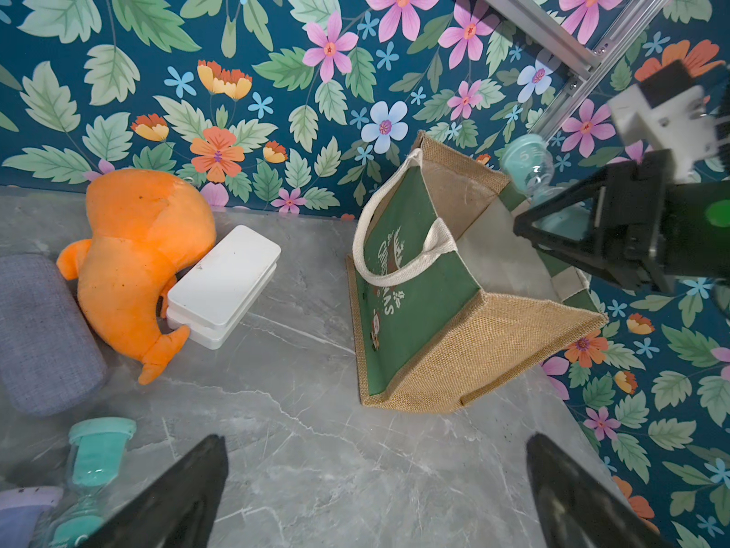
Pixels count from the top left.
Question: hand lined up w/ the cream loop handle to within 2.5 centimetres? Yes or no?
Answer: No.

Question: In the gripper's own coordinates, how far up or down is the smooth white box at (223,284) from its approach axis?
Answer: Down 8.0 centimetres.

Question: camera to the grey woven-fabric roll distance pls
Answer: 26.1 centimetres.

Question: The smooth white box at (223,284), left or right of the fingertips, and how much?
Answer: Left 18.0 centimetres.

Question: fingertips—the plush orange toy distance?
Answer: 33.2 centimetres.

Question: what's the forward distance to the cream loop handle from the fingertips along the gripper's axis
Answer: 21.5 centimetres.

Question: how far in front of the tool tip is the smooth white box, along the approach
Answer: 24.6 centimetres.

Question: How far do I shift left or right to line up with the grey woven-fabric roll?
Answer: Left 29.6 centimetres.

